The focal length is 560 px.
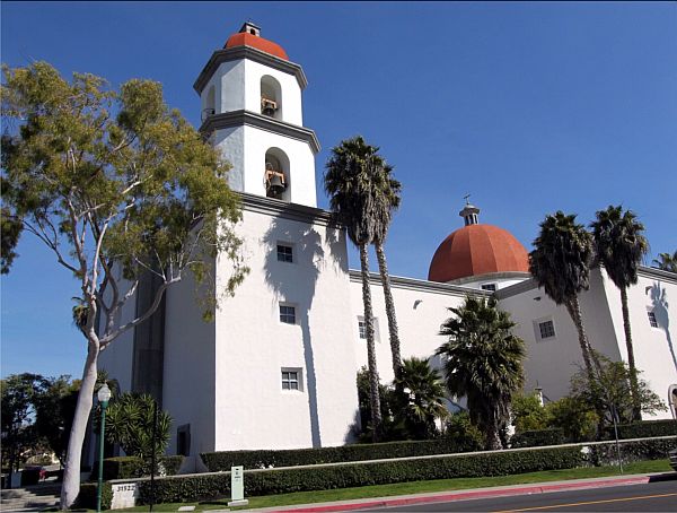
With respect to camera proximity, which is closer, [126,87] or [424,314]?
[126,87]

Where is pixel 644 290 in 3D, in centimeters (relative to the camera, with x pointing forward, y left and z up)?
(3447, -1891, -212)

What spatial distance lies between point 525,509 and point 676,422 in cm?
2047

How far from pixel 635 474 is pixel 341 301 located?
43.7 feet

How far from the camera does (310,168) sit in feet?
89.3

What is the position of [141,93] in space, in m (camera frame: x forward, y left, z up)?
(18.94, 6.68, 5.53)

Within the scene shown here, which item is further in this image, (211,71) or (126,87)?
(211,71)

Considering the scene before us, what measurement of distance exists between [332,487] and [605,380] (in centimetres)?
1511

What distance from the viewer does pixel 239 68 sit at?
2630 cm

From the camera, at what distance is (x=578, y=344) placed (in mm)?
32844

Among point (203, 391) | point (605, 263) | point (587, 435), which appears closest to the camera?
point (203, 391)

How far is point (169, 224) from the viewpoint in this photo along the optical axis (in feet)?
66.1

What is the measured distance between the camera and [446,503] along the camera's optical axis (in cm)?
1515

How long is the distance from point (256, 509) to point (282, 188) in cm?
1521

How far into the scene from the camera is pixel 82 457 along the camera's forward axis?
3170 centimetres

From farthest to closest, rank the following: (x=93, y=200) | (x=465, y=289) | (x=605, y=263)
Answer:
(x=465, y=289), (x=605, y=263), (x=93, y=200)

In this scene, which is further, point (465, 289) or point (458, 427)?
point (465, 289)

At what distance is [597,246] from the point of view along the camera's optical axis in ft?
105

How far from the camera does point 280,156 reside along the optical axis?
87.0 feet

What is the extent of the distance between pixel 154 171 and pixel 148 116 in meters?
1.93

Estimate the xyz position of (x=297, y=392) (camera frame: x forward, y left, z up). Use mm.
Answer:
(23062, 1701, -5615)

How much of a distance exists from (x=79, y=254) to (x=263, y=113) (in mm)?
11959

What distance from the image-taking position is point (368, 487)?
1886cm
